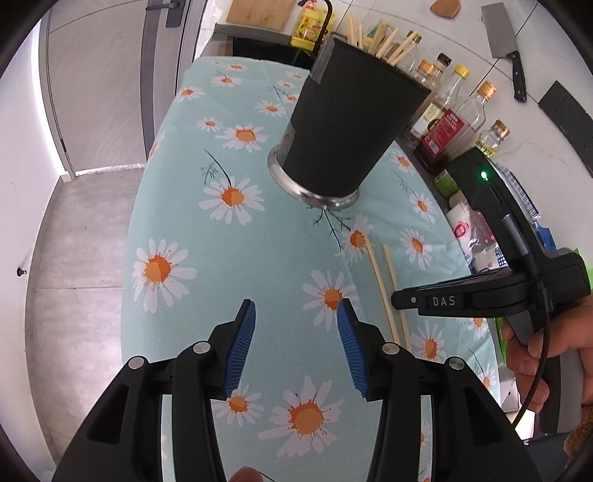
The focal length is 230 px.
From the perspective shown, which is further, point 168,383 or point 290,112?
point 290,112

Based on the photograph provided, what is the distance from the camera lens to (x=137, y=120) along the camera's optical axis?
2.841 feet

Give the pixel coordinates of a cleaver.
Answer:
(503,44)

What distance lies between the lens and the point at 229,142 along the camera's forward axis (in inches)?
9.68

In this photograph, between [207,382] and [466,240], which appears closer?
[207,382]

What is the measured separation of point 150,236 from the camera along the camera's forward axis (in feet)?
0.534

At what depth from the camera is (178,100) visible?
10.38 inches

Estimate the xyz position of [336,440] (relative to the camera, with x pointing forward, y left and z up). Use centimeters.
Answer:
(13.2, -3.0, -15.1)

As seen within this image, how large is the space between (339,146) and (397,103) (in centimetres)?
6.5

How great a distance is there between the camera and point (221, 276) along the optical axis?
170 mm

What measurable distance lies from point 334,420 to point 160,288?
0.169 meters

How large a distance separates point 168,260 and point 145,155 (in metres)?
1.383

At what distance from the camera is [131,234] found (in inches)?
6.26

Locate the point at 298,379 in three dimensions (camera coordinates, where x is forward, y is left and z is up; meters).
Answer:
(0.151, 0.000, -0.098)

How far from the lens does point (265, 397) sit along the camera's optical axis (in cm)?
13.7

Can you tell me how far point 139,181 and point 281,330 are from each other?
4.686ft

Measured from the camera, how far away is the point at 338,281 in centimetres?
20.5

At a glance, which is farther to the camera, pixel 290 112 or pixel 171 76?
pixel 171 76
